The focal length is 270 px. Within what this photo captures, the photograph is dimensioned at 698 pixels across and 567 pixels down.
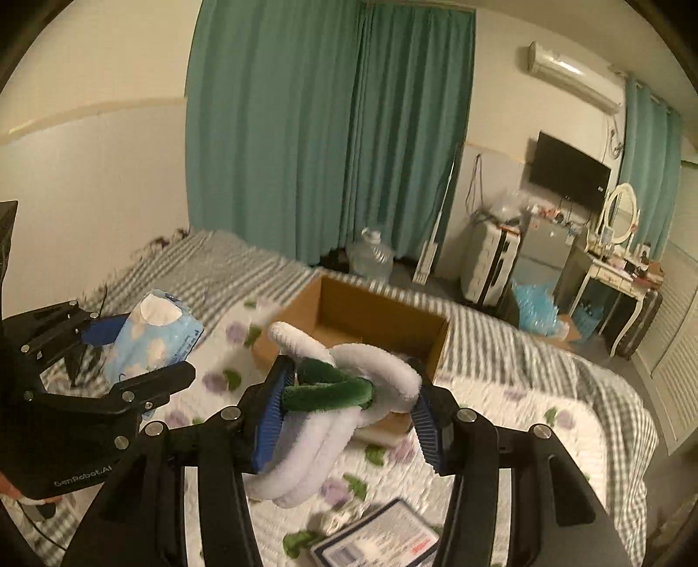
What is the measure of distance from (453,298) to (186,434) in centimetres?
207.0

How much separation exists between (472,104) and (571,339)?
1.796 meters

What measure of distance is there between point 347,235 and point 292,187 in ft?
3.186

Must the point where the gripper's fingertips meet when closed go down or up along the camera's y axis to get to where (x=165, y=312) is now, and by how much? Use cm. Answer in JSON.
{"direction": "up", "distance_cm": 2.5}

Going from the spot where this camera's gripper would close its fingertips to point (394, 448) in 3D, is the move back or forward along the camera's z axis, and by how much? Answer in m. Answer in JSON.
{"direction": "forward", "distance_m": 0.197}

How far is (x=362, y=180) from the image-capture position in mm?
2116

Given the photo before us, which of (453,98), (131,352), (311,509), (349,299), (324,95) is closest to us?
(131,352)

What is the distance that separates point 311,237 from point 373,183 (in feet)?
2.395

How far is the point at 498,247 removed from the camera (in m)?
1.550

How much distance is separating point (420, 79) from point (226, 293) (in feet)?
6.985

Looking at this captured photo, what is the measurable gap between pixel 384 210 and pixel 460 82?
1314 mm

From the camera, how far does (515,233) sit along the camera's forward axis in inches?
58.15

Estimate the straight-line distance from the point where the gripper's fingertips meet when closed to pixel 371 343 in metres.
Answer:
0.348

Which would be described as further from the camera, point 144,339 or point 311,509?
point 311,509

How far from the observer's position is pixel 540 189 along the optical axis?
156.7 cm

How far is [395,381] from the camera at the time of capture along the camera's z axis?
0.317 feet

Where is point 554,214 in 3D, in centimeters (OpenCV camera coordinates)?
(149.1, -56.3, 146.3)

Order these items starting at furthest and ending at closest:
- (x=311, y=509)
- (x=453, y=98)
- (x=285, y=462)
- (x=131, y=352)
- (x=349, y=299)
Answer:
(x=453, y=98), (x=349, y=299), (x=311, y=509), (x=131, y=352), (x=285, y=462)

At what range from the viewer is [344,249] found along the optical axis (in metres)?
2.269

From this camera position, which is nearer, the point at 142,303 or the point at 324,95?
the point at 142,303

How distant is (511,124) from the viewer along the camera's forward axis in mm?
1449

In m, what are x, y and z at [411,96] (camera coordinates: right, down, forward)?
(0.499, -1.549, 1.666)

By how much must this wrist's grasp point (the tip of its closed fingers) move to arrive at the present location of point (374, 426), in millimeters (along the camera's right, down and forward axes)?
(30, 121, 159)

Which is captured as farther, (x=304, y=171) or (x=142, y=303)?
(x=304, y=171)

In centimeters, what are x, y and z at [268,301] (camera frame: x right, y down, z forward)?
(-15.5, 1.7, 50.7)

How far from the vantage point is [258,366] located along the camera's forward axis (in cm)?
32.3

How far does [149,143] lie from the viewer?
1.736ft
